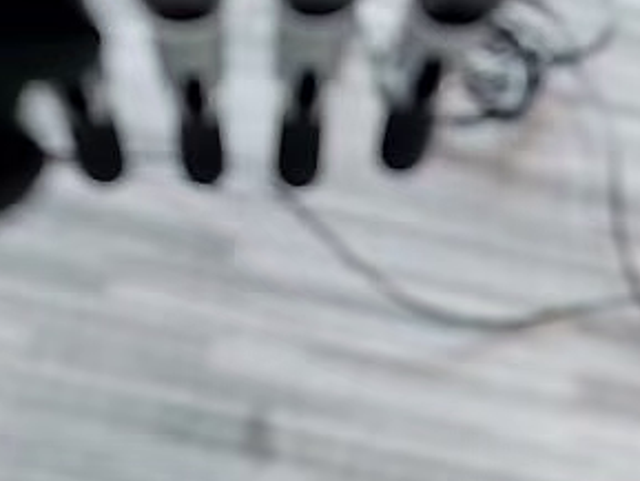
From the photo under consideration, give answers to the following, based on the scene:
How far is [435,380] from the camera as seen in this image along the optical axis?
0.449 metres

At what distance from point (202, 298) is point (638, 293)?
0.324 m

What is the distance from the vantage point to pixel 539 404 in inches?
17.74

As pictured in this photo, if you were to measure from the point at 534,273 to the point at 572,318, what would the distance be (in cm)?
4.2

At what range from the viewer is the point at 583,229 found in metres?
0.541

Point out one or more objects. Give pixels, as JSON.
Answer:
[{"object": "grey floor", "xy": [483, 455]}]

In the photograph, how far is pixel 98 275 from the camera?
45.2 centimetres

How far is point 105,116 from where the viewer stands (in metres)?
0.112

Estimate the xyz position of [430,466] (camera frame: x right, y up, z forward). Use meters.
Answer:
(0.069, -0.141, 0.416)

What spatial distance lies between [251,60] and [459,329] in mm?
293

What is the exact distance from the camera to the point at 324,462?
40.8 cm

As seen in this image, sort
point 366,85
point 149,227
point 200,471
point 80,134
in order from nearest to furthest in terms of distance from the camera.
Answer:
point 80,134, point 200,471, point 149,227, point 366,85

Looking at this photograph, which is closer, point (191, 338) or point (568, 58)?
point (191, 338)

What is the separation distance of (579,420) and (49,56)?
449mm

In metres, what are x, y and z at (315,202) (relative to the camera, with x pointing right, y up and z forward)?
(-0.004, 0.028, 0.515)

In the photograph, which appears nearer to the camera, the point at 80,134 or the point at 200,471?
the point at 80,134

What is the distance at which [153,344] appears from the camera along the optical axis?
432 millimetres

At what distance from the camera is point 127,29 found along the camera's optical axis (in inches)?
23.11
